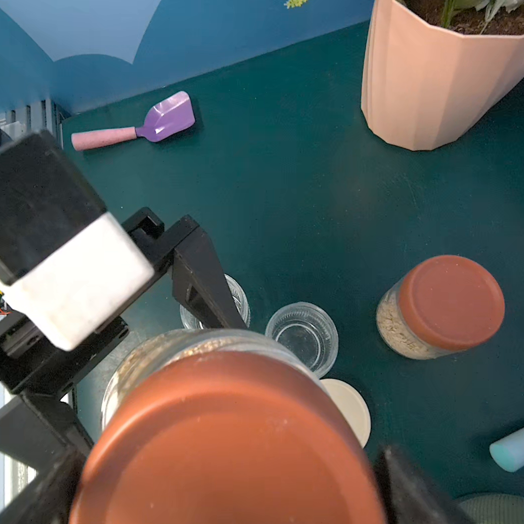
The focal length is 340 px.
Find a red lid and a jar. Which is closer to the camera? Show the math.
Red lid: pixel (228, 498), depth ≈ 7.7 cm
Jar: pixel (441, 311), depth ≈ 30.7 cm
Compare the depths: 7.7 < 30.7
Closer: red lid
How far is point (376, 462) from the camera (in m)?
0.093
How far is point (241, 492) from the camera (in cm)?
7.7
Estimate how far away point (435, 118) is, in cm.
40.5
